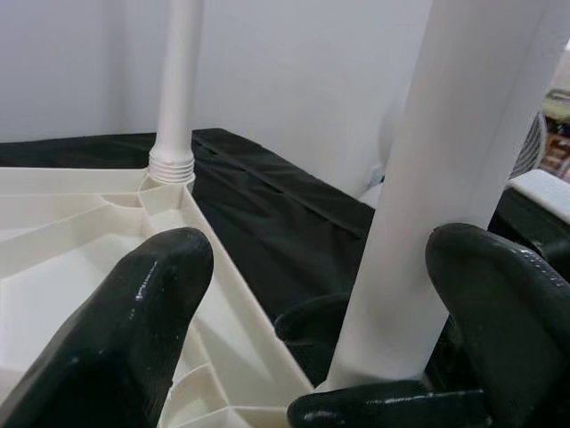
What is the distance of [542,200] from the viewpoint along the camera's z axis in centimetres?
13.2

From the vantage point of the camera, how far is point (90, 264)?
29.5 cm

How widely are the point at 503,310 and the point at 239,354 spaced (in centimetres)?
20.5

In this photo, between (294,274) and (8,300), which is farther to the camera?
(294,274)

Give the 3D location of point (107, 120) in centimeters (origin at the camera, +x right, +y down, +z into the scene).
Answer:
(-26.7, -13.7, 52.4)

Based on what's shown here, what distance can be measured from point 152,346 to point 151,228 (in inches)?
10.99

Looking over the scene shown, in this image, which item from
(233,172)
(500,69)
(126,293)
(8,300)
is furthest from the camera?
(233,172)

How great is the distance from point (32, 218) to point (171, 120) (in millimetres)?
146

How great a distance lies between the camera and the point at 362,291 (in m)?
0.117

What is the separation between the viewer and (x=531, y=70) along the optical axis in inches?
3.28

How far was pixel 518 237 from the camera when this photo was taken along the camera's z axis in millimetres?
126

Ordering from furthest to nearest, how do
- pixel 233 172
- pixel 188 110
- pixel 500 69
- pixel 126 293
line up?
pixel 233 172
pixel 188 110
pixel 500 69
pixel 126 293

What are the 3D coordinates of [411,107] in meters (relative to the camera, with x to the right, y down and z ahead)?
(0.033, -0.029, 0.096)

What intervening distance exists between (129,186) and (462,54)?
0.345m

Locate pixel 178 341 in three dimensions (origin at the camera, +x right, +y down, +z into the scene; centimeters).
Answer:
(-2.4, 2.7, 7.7)

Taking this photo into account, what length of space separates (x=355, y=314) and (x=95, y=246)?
0.880ft

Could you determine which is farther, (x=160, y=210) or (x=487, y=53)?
(x=160, y=210)

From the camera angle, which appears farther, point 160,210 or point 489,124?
point 160,210

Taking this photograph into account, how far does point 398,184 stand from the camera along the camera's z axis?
10.1cm

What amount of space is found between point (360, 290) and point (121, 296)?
0.077 m

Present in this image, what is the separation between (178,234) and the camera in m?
0.090

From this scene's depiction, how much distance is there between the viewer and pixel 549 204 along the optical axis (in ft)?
0.425

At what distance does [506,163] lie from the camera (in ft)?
0.310
